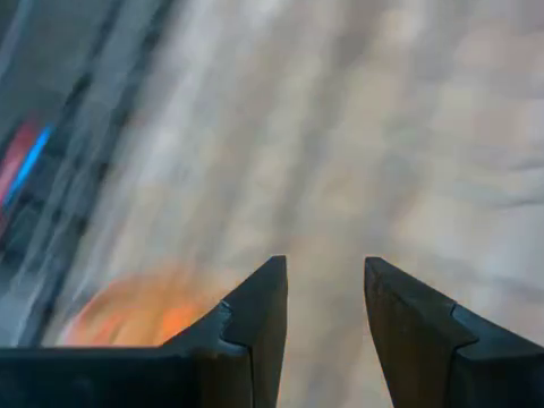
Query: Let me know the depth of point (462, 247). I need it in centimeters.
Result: It's 33.2 centimeters away.
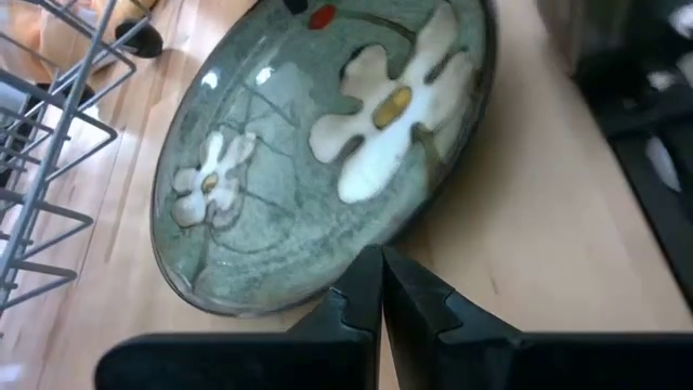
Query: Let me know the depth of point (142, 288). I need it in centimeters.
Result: It's 23.2 centimeters away.
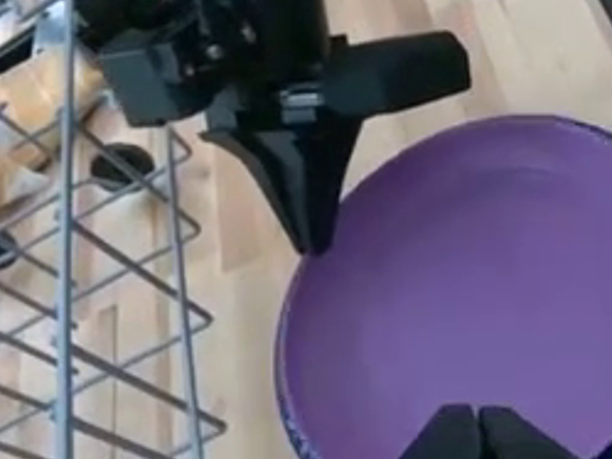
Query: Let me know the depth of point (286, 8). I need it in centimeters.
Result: It's 36.1 centimeters away.
